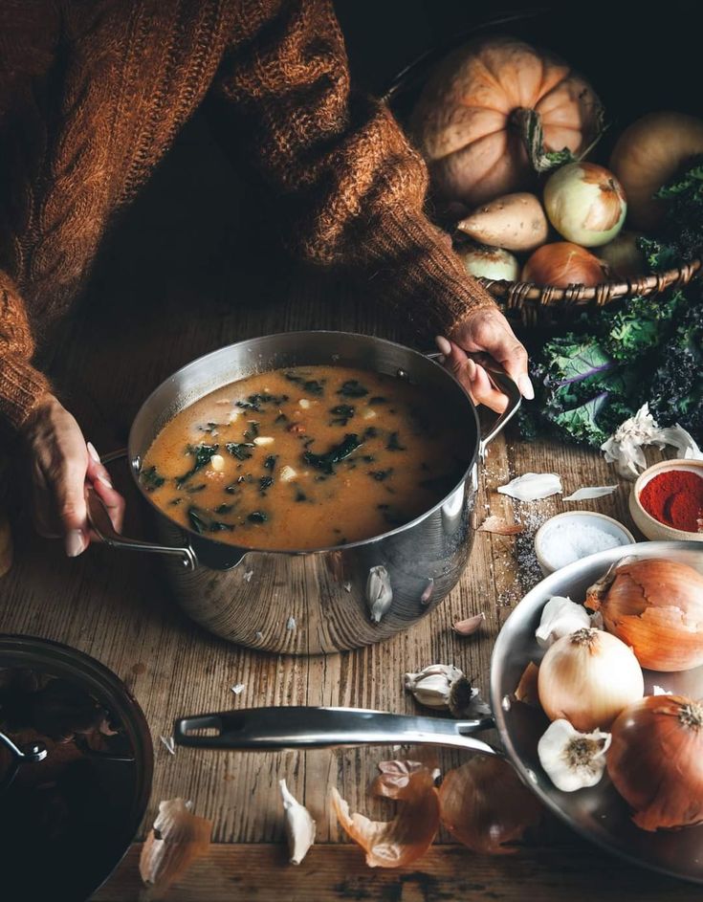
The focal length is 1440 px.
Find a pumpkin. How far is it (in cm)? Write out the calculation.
Location: (500, 120)
Edge pixels: (420, 148), (590, 87)
Span in the image = √((590 − 420)² + (148 − 87)²) = 181 px
Physical span ≈ 16.4 cm
Depth = focal length × physical span ÷ span in the image = 1440 × 16.4 ÷ 181 = 130.5 cm
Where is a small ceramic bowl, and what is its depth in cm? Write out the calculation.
Location: (576, 520)
Edge pixels: (535, 544), (621, 523)
Span in the image = √((621 − 535)² + (544 − 523)²) = 89 px
Physical span ≈ 6.6 cm
Depth = focal length × physical span ÷ span in the image = 1440 × 6.6 ÷ 89 = 106.8 cm
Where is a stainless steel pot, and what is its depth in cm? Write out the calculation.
Location: (314, 577)
Edge pixels: (168, 573), (516, 408)
Span in the image = √((516 − 168)² + (573 − 408)²) = 385 px
Physical span ≈ 25.4 cm
Depth = focal length × physical span ÷ span in the image = 1440 × 25.4 ÷ 385 = 95.0 cm
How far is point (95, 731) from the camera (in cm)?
94.0
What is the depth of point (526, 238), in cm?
123.9
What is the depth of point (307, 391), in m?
1.062
